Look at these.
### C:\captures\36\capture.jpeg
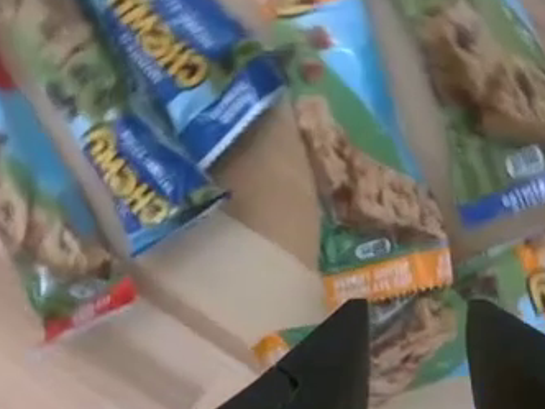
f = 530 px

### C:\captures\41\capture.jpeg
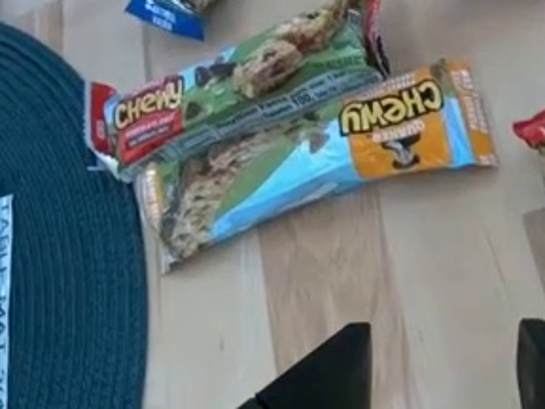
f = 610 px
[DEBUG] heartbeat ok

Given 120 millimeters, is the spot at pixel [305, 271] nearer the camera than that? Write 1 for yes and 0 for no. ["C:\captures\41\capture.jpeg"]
0

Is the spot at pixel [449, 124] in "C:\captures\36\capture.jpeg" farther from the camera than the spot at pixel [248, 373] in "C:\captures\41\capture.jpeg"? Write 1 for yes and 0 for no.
0

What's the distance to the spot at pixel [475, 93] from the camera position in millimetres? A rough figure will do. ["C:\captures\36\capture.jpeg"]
144 millimeters.

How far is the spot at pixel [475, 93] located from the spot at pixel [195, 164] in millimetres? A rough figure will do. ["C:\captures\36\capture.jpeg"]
87 millimeters.

